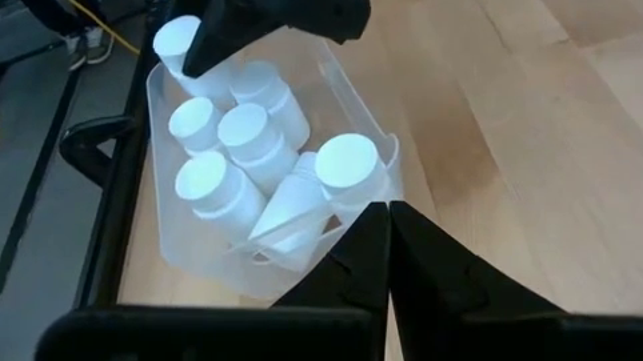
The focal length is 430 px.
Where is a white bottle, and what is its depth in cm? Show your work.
Pixel: (258, 88)
Opposite edges: (242, 72), (309, 128)
Span in pixels = √((309 - 242)² + (128 - 72)²) = 87 px
Actual span ≈ 6.5 cm
Depth = focal length × actual span / span in pixels = 430 × 6.5 / 87 = 32.1 cm
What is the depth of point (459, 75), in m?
0.350
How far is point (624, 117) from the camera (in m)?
0.284
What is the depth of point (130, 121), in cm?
40.4
